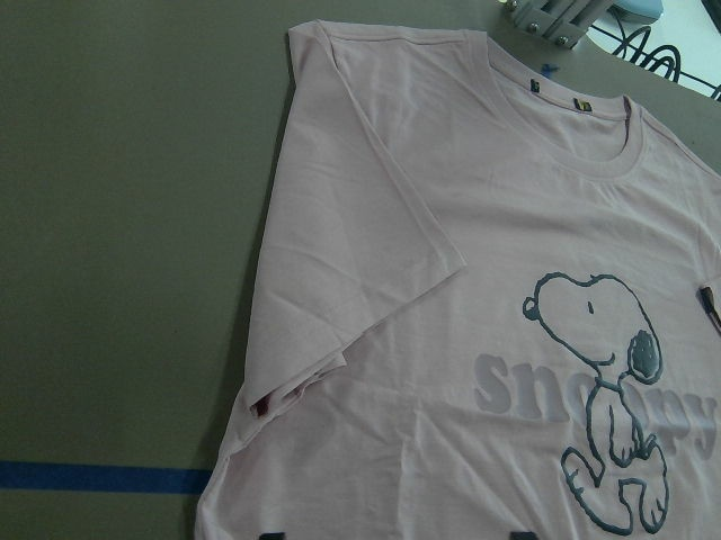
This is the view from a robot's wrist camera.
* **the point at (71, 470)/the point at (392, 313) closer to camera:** point at (71, 470)
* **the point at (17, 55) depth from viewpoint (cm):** 26.7
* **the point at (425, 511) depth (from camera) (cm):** 26.2
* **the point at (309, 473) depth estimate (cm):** 24.6
